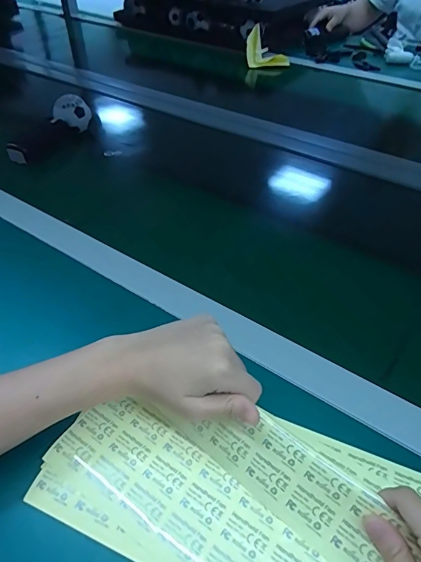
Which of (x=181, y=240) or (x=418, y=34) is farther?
(x=418, y=34)

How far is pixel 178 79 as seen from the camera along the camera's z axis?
1301 millimetres

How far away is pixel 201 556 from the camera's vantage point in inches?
9.98

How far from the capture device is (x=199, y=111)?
774mm

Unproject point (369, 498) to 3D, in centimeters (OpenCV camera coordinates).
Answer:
(10.3, 14.1, 25.5)

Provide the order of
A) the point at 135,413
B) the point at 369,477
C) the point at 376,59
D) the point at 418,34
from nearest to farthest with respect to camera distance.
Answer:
the point at 369,477 → the point at 135,413 → the point at 376,59 → the point at 418,34

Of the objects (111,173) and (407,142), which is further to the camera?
(407,142)

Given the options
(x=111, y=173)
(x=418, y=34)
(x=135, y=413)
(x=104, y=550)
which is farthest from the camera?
(x=418, y=34)

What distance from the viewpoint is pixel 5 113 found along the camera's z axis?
1.388 m

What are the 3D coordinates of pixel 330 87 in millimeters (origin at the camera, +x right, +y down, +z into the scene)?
(384, -620, 1260)

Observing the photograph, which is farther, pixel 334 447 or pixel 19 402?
pixel 334 447

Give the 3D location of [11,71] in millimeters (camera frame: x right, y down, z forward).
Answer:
(-638, -671, 1261)

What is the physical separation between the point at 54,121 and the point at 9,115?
0.918 meters

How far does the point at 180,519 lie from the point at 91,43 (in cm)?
154.8

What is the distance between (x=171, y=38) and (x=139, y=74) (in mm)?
223

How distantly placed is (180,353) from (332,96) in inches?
50.26

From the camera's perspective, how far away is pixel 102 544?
26.0 centimetres

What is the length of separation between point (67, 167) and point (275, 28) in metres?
0.746

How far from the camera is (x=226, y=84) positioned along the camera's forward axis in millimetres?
1197

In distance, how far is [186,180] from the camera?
2.569ft

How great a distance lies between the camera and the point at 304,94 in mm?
1257

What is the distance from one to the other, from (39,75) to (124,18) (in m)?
0.333

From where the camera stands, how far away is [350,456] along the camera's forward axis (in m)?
0.300
